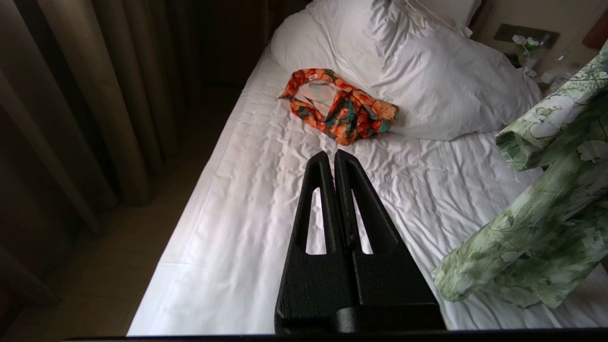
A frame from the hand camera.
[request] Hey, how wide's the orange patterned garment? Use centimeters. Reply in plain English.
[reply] 20.1 cm, roughly.
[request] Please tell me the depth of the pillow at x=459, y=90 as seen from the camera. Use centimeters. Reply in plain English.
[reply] I'd say 108.2 cm.
